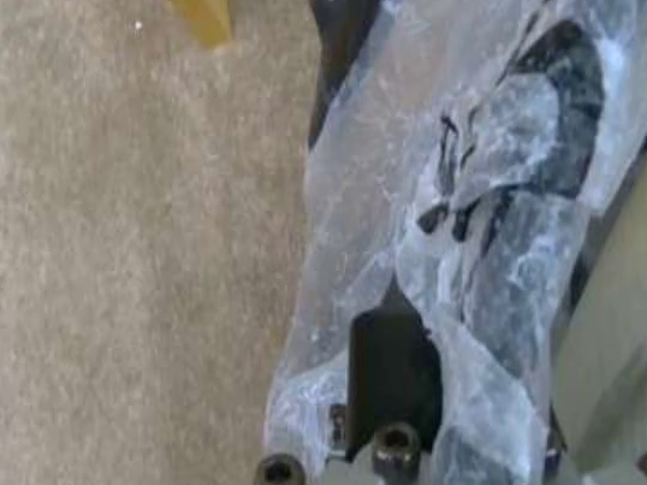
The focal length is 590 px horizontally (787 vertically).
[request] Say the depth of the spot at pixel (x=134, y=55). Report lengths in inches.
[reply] 20.9 inches
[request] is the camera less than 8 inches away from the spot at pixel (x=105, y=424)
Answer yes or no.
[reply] no
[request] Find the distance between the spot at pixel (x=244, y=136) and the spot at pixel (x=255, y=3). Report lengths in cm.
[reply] 8.8 centimetres
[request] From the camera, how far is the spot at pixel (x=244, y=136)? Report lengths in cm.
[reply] 48.3 centimetres
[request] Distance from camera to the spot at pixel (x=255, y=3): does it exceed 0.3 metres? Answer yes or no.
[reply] yes
